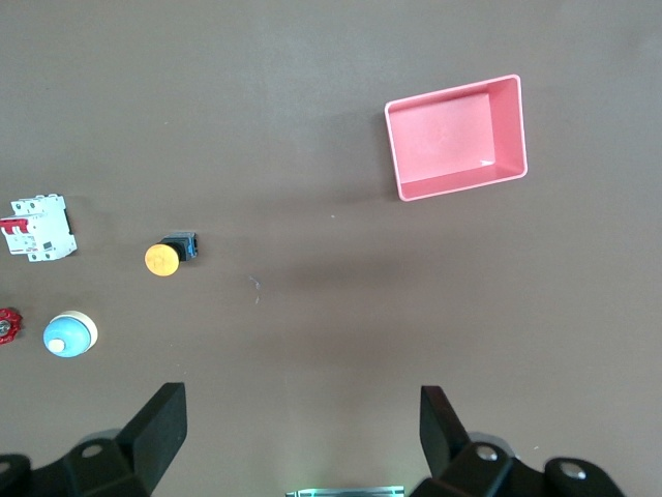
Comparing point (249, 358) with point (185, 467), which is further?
point (185, 467)

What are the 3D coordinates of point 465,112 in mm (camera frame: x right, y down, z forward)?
(163, -170, 491)

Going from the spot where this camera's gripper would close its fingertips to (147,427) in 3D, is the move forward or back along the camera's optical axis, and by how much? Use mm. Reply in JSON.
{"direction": "back", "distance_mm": 45}

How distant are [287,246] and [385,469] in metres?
0.407

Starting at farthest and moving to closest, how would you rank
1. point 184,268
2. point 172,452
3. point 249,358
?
point 249,358 → point 184,268 → point 172,452

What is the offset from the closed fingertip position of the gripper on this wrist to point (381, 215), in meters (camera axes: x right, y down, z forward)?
(0.074, -0.105, 0.367)

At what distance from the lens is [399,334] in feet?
1.906

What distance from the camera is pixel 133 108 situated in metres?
0.493

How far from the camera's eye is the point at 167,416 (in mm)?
133

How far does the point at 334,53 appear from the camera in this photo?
0.474m

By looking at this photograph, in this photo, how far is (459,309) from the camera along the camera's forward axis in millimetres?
569

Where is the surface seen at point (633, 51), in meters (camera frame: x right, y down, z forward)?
(0.357, -0.236, 0.472)

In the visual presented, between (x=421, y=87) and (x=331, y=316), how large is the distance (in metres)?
0.324

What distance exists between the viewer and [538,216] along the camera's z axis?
0.530 meters

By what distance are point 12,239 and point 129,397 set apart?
286 mm

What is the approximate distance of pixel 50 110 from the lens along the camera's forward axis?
494 millimetres

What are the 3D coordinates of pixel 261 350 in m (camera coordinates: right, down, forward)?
(-0.107, 0.148, 0.589)

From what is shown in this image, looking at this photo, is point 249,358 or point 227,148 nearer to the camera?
point 227,148

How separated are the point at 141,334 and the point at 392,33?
529 millimetres

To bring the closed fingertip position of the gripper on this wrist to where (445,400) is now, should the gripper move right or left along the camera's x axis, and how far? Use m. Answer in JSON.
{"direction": "right", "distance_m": 0.048}

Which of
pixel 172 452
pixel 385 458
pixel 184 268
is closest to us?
pixel 172 452

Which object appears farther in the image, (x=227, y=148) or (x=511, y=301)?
(x=511, y=301)

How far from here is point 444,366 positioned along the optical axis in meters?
0.595

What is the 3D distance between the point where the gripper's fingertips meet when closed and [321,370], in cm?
45.0

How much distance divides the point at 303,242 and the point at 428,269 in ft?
0.577

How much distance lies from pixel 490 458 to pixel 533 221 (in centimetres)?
49.4

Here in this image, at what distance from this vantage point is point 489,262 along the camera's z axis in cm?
54.9
